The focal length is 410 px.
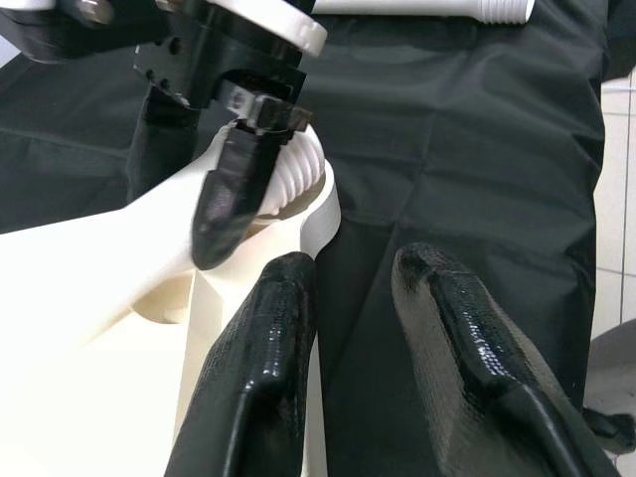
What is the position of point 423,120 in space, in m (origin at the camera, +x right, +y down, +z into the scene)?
(0.069, -0.079, 0.273)

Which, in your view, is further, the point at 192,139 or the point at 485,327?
the point at 192,139

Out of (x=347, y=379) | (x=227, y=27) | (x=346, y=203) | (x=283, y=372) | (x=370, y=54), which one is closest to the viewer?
(x=283, y=372)

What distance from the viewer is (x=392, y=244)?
221mm

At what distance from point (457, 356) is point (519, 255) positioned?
0.517ft

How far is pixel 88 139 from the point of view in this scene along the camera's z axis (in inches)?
13.61

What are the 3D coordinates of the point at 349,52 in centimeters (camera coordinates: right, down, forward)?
(2.4, -16.0, 34.7)

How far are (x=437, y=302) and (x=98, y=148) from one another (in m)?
0.34

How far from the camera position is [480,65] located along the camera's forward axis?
0.955ft

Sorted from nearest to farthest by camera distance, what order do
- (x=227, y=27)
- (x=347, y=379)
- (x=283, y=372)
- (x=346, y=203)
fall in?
(x=283, y=372) → (x=227, y=27) → (x=347, y=379) → (x=346, y=203)

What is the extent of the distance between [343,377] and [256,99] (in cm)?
11.7

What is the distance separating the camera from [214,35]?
0.13 metres

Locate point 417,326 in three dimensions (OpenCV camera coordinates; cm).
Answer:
(1.9, 1.8, 8.0)

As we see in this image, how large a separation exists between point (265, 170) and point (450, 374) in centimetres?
10.9

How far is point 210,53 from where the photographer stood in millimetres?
129

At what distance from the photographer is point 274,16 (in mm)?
131

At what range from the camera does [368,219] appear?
9.24 inches

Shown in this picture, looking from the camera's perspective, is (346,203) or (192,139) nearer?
(192,139)

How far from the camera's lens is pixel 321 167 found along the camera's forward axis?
19.7 cm

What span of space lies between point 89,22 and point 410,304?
0.11 meters

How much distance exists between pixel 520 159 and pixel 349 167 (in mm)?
103

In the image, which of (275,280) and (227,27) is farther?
(227,27)

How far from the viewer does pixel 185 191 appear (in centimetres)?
16.1
